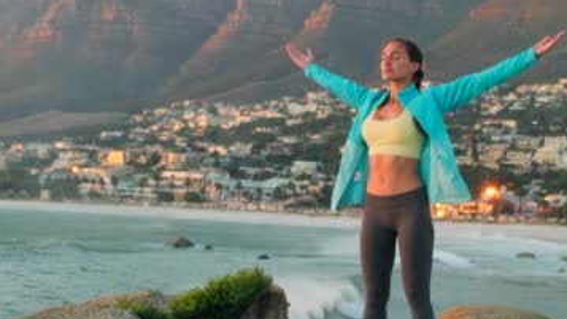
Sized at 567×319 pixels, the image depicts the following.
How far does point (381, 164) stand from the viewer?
7.33m

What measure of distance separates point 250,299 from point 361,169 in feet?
23.3

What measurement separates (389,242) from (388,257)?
0.12 meters

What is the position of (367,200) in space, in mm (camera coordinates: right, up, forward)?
(534, -262, 7359)

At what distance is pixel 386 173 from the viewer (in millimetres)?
7286

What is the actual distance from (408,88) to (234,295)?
284 inches

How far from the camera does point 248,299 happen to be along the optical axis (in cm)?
1439

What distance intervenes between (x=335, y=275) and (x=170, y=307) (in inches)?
862

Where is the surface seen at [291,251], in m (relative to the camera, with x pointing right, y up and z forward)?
(0.39, -4.48, 56.62)

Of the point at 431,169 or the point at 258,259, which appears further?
the point at 258,259

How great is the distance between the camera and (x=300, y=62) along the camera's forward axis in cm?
839

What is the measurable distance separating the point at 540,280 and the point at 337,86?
96.9 ft

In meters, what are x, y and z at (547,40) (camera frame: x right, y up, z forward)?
(1.63, 0.74, 7.13)

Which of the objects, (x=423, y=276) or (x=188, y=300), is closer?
(x=423, y=276)

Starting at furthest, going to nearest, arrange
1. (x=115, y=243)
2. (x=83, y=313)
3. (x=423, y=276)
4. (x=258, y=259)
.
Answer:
(x=115, y=243)
(x=258, y=259)
(x=83, y=313)
(x=423, y=276)

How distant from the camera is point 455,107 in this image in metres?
7.39

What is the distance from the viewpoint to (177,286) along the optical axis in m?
33.8

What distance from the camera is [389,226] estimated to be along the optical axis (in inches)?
283

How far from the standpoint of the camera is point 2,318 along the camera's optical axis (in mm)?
24203

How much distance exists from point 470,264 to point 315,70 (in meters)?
38.1

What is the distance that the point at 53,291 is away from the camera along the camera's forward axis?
3230cm

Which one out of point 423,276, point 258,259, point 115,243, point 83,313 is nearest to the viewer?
point 423,276
